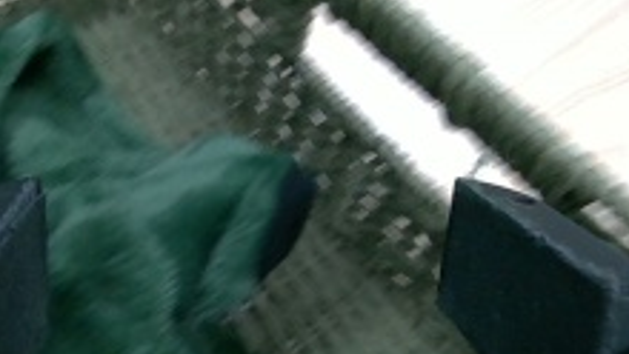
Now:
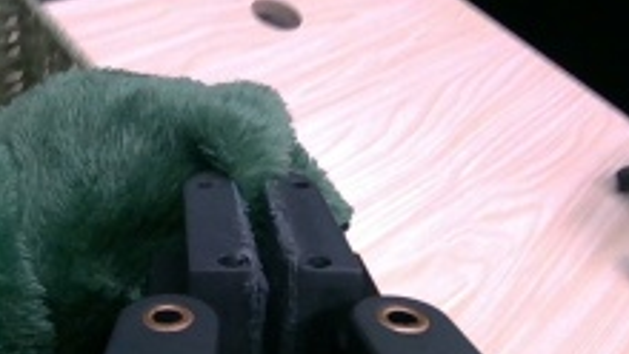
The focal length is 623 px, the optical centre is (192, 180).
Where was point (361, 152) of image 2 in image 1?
out of view
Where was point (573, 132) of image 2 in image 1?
out of view
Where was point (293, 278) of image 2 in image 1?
on the gripper
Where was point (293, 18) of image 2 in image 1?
out of view
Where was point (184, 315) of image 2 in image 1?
on the gripper
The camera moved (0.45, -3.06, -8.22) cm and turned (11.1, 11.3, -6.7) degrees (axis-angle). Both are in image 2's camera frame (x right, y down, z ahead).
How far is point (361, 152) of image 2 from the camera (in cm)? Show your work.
Match in image 1: out of view, so can't triangulate
Estimated depth ≈ 48.2 cm
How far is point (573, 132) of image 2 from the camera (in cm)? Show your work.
Match in image 1: out of view, so can't triangulate
Estimated depth ≈ 57.5 cm
